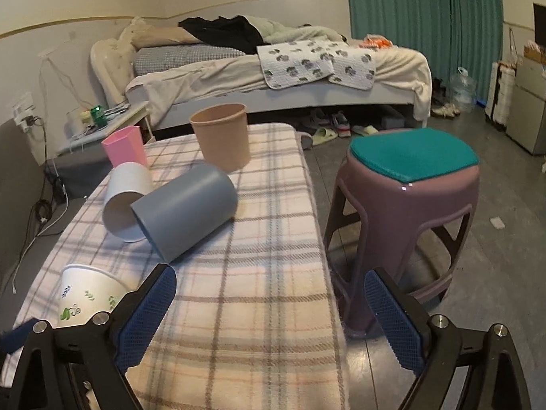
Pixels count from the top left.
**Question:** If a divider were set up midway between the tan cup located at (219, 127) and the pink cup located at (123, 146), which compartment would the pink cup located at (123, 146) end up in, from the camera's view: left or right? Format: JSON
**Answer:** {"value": "left"}

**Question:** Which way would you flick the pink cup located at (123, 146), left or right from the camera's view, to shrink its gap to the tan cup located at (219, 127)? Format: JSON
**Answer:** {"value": "right"}

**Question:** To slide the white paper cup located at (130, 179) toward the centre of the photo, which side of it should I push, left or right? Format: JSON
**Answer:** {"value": "left"}

